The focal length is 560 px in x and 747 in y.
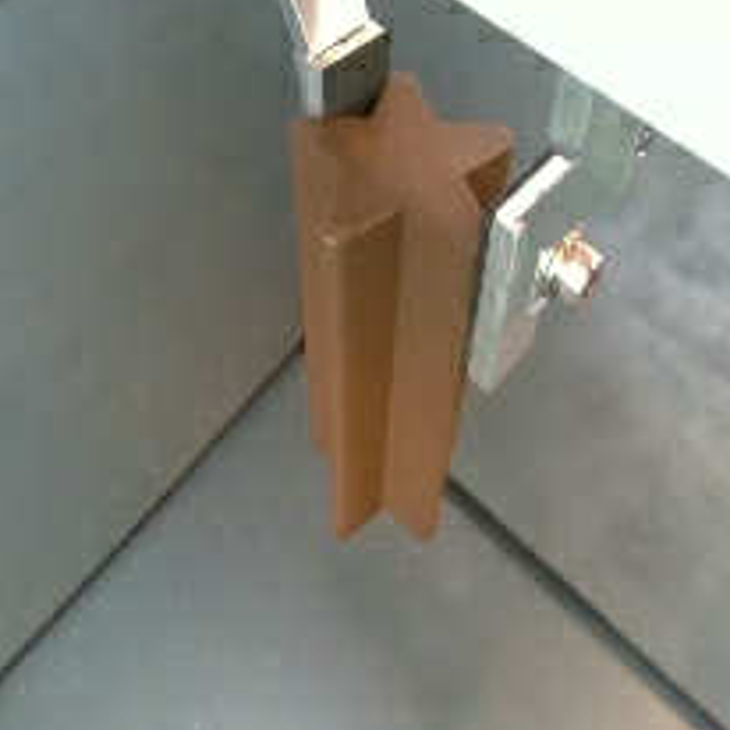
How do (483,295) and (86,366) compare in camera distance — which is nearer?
(483,295)

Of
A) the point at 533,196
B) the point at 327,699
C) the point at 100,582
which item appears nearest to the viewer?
the point at 533,196

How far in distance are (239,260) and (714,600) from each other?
316mm

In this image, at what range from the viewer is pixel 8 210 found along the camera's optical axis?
0.946 ft

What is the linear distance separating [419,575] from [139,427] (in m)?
0.178

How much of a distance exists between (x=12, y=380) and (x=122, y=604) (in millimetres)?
108

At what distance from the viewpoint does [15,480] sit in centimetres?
29.2

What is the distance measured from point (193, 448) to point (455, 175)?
26.5 cm

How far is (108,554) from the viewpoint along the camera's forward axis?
1.051 ft

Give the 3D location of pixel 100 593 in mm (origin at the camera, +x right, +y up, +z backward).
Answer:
(-151, -98, -317)

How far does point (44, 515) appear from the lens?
300 millimetres

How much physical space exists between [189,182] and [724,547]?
1.121 ft

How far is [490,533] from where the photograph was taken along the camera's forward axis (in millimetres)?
342

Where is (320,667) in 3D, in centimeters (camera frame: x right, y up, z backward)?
(-2.4, -12.5, -30.2)

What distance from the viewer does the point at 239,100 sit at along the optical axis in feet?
1.193

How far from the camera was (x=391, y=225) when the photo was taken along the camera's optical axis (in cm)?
12.2

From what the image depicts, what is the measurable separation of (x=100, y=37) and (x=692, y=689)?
1.380 feet

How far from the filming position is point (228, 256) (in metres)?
0.362

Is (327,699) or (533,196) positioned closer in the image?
(533,196)

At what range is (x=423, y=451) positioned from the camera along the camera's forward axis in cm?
15.5

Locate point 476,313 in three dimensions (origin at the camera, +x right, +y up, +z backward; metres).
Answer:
(0.024, 0.008, -0.121)

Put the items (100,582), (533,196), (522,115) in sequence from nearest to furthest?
(533,196), (100,582), (522,115)

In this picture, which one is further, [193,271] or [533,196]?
[193,271]
